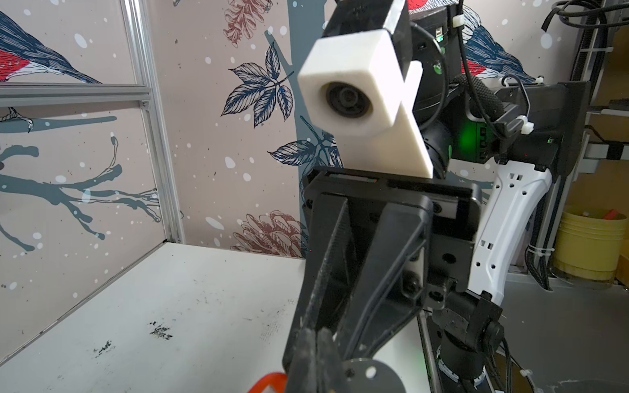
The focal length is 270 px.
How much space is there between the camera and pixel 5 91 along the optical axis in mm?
431

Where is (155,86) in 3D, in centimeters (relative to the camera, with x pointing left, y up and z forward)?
(43.6, 28.3, 73.0)

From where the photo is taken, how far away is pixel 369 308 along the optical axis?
0.114 meters

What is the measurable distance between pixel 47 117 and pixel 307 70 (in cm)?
69.7

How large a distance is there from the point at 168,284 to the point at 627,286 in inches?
41.53

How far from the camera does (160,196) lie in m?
0.830

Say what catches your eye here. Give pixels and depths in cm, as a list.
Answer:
- yellow bucket (590,244): 59.3 cm

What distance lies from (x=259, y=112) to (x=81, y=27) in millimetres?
411

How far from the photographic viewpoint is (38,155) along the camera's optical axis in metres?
0.531

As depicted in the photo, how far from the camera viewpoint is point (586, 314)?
55.8cm

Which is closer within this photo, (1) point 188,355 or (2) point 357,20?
(2) point 357,20

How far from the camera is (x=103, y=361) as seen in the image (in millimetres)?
474

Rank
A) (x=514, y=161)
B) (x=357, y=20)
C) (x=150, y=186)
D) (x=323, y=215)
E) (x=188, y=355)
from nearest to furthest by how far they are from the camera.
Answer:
(x=357, y=20)
(x=323, y=215)
(x=514, y=161)
(x=188, y=355)
(x=150, y=186)

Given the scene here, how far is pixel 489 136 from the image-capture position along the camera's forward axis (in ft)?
0.744

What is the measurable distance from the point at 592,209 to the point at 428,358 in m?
0.535

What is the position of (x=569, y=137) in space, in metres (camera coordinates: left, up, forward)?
(-0.333, 0.073, 0.351)

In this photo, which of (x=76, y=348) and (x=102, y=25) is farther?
(x=102, y=25)

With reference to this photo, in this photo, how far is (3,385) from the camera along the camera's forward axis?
43.6 cm
